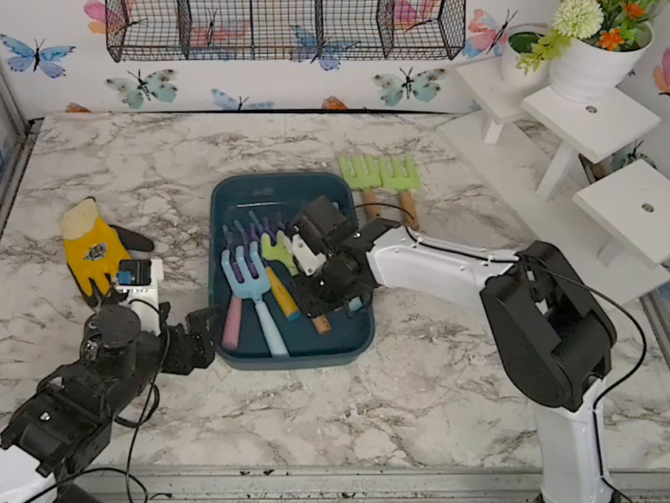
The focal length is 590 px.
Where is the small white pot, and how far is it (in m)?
(515, 40), 1.043 m
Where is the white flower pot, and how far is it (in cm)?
(588, 71), 89.4 cm
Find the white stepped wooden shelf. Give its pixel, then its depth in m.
(613, 227), 0.882 m
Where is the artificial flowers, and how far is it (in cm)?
(619, 16), 84.3 cm
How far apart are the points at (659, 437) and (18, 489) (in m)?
0.844
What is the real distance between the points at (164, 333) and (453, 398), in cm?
45.8
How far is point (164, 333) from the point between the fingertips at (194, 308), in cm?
10.7
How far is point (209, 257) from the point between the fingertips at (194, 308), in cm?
16.1
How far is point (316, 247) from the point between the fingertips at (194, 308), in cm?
18.5
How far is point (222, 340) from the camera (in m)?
0.912
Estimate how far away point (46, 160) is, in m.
1.186
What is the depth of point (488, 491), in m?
0.824
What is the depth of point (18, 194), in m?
1.128
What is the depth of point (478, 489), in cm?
82.5
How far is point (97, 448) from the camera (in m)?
0.592
